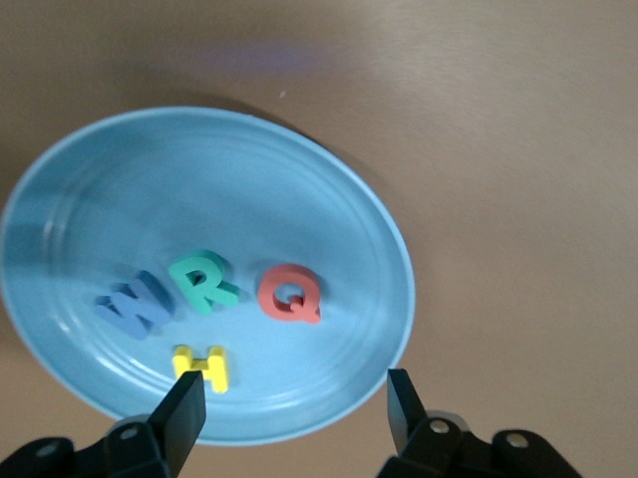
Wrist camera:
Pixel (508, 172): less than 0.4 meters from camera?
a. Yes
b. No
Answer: a. Yes
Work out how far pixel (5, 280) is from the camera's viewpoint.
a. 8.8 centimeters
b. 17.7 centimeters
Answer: b. 17.7 centimeters
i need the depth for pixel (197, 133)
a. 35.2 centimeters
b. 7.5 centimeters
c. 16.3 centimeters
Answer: c. 16.3 centimeters
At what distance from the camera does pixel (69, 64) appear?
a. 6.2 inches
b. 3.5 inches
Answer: a. 6.2 inches
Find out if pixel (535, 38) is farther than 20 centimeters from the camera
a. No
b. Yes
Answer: a. No
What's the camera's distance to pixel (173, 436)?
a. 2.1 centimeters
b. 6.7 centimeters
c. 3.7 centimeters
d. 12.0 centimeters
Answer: d. 12.0 centimeters
